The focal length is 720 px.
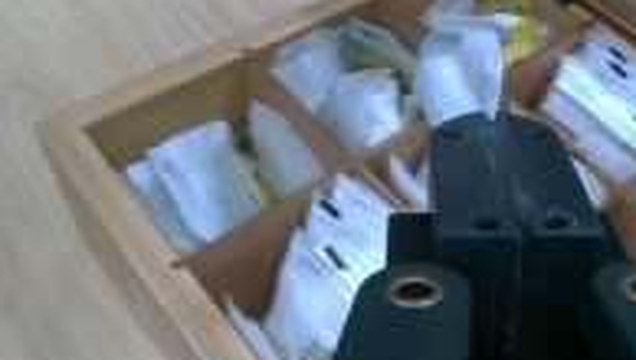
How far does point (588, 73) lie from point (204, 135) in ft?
0.544

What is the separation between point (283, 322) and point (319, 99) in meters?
0.110

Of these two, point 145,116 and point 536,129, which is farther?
point 145,116

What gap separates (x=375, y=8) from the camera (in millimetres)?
314

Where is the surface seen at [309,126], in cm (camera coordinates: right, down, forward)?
(-0.2, -2.1, 27.1)

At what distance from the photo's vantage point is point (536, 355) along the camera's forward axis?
79 millimetres

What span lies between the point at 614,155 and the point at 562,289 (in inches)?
8.18

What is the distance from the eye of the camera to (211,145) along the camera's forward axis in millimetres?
294

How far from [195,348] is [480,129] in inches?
5.16

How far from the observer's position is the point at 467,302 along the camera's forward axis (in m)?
0.068

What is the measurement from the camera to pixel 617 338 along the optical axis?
0.205 feet

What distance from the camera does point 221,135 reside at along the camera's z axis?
0.299 meters

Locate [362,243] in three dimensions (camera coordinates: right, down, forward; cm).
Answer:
(1.5, 2.1, 23.7)

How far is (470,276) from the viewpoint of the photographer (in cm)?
7.9

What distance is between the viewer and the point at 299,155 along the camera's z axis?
275 millimetres

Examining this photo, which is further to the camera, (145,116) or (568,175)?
(145,116)

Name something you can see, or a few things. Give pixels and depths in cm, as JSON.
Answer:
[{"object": "white tea bag", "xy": [463, 76], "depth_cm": 14.2}]

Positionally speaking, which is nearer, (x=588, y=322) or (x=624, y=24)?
(x=588, y=322)
